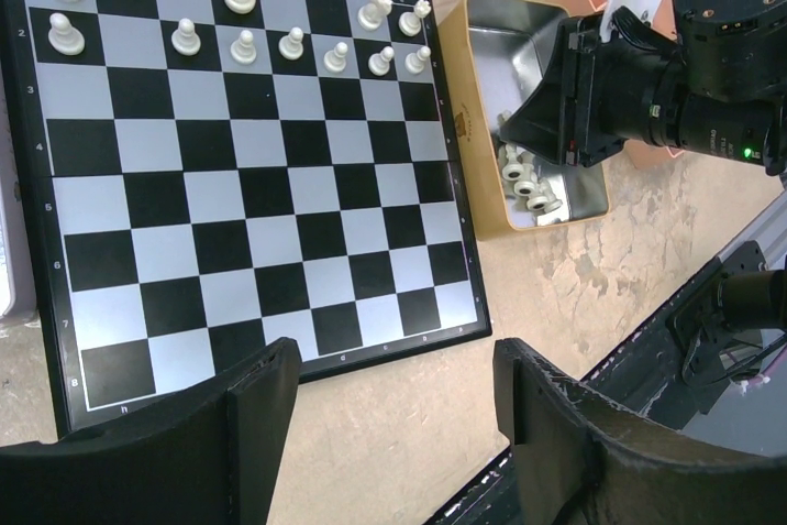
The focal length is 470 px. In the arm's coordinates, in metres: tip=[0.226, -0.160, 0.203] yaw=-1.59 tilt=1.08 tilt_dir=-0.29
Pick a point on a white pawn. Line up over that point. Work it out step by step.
White pawn: at (65, 37)
Spot straight below the gripper: (290, 351)
Gap right in the picture ≈ -0.136 m
Gap up in the picture ≈ 0.170 m
Picture right, in the arm's axes = (cos(yaw), sin(yaw)) = (cos(-1.59), sin(-1.59)) = (-0.019, -1.000)
Picture up, in the arm's axes = (-sin(yaw), cos(yaw)) = (1.000, -0.019)
Move = gap right · picture right + gap up · picture up = -0.136 · (-0.019, -1.000) + 0.170 · (1.000, -0.019) = (0.173, 0.133) m
Goal = tip + move = (0.226, -0.160) + (0.173, 0.133) = (0.399, -0.027) m
Length of the move = √(0.173² + 0.133²) = 0.218 m
Lined up already (within 0.02 m)? 0.218 ≥ 0.02, so no
